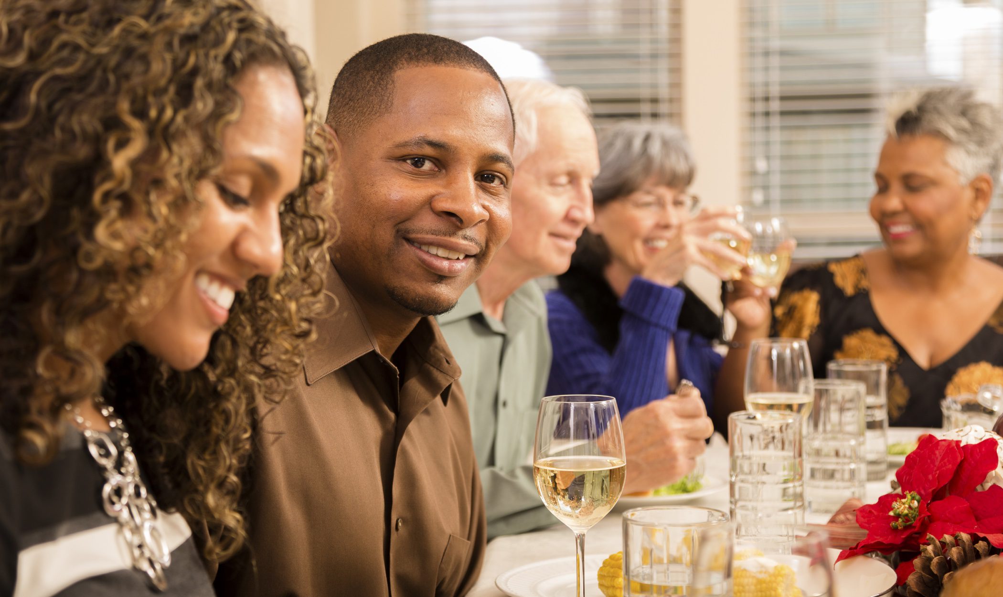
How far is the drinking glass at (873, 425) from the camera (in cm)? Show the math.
Edges: (868, 359), (867, 480)
True size ≈ 23.0 cm
Apparent size = √((868 - 867)² + (480 - 359)²) = 121 px
Focal length ≈ 950 px
Distance from the camera = focal length × true size / apparent size = 950 × 23.0 / 121 = 180.6 cm
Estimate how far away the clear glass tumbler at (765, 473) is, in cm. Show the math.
Edges: (766, 410), (768, 551)
True size ≈ 20.3 cm
Apparent size = √((768 - 766)² + (551 - 410)²) = 141 px
Distance from the camera = focal length × true size / apparent size = 950 × 20.3 / 141 = 136.8 cm
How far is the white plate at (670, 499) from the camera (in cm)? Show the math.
Edges: (616, 508), (724, 483)
True size ≈ 18.7 cm
Apparent size = √((724 - 616)² + (508 - 483)²) = 111 px
Distance from the camera = focal length × true size / apparent size = 950 × 18.7 / 111 = 160.0 cm
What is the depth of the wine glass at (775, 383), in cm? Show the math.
Edges: (803, 339), (803, 419)
True size ≈ 14.5 cm
Apparent size = 419 - 339 = 80 px
Distance from the camera = focal length × true size / apparent size = 950 × 14.5 / 80 = 172.2 cm
